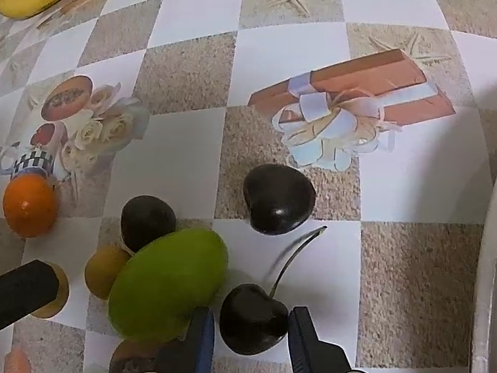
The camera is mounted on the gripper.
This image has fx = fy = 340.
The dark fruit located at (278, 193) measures 2.8 cm across.
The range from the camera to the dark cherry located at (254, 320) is 11.9 cm.
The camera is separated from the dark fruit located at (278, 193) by 12.9 cm.
